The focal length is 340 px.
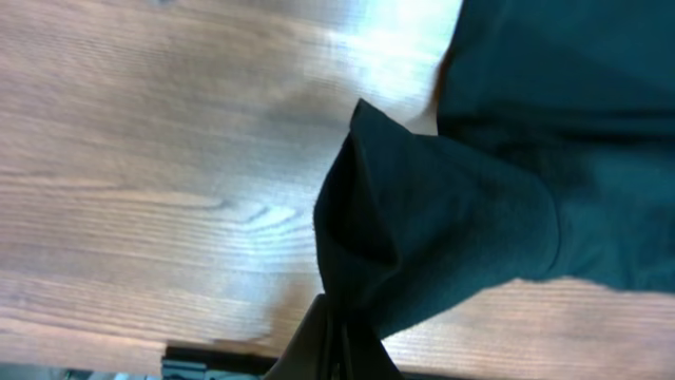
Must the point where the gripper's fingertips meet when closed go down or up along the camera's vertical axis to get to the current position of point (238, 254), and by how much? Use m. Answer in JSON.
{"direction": "down", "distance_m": 0.031}

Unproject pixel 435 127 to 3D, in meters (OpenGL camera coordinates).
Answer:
(0.082, 0.054, -0.292)

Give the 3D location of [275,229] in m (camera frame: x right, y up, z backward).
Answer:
(-0.061, -0.038, -0.332)

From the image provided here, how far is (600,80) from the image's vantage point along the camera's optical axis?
27.8 centimetres

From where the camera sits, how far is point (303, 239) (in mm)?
338

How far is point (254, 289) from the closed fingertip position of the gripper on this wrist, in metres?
0.293

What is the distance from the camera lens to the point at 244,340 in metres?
0.396

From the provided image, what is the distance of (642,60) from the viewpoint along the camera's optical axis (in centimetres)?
27.1

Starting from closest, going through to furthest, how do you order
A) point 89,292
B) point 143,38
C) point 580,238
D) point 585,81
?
point 143,38, point 585,81, point 580,238, point 89,292

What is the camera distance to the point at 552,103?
0.286 meters

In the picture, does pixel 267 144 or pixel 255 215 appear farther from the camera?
pixel 255 215

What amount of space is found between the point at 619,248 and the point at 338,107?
0.311 m

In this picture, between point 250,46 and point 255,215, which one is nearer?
point 250,46

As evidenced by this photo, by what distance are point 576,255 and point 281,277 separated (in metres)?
0.297

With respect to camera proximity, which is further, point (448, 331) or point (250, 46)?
point (448, 331)

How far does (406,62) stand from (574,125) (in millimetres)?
159

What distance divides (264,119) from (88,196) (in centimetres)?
18.3

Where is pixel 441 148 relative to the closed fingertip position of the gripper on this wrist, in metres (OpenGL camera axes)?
(0.086, 0.069, -0.189)

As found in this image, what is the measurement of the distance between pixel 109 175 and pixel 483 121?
0.332 metres

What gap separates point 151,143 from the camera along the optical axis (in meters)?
0.292

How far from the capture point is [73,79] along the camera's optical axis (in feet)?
0.881

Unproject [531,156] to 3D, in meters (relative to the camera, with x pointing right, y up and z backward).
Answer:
(0.169, 0.030, -0.300)

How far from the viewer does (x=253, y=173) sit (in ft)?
1.007

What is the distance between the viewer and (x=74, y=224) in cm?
32.5

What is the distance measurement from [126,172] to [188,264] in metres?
0.108

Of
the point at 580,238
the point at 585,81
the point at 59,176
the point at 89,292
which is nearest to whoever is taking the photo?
the point at 585,81

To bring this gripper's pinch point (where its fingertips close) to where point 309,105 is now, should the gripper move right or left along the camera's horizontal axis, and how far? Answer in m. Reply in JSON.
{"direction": "left", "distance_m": 0.023}
